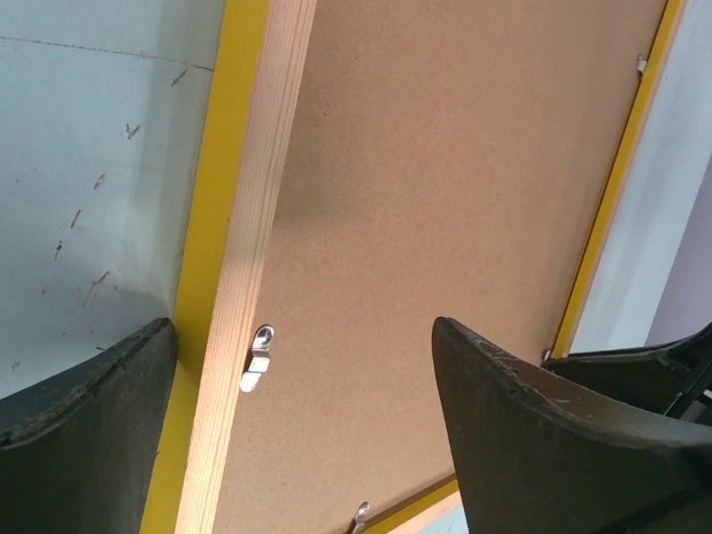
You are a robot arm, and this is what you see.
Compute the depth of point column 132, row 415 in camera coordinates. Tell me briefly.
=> 4.1 in, roughly.
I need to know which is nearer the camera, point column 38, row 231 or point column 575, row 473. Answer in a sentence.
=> Point column 575, row 473 is in front.
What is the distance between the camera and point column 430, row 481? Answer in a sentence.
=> I'd say 12.3 in.
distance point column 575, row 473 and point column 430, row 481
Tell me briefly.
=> Estimated: 10.3 in.
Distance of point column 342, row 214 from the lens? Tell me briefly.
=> Around 7.2 in.
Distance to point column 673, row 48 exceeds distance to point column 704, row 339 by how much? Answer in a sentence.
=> The gap is 4.5 in.
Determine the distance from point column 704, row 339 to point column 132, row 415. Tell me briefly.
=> Looks like 12.7 in.
